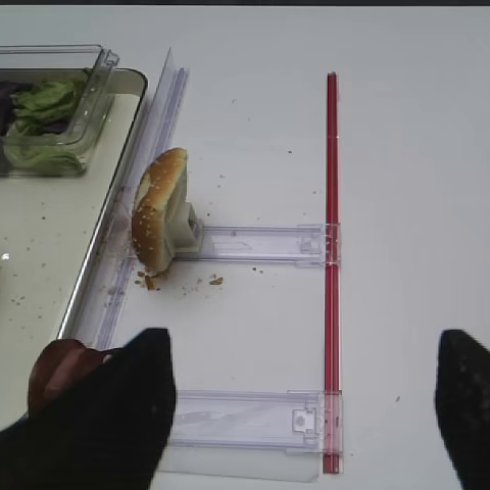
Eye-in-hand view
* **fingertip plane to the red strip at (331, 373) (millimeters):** 187
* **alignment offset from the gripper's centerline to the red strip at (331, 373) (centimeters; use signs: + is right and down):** [+2, +15]
